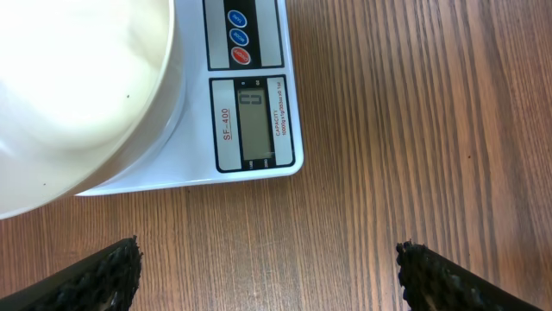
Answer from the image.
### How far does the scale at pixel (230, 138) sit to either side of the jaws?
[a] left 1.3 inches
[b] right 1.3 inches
[a]

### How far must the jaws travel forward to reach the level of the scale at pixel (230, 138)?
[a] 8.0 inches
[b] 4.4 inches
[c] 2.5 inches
[b]

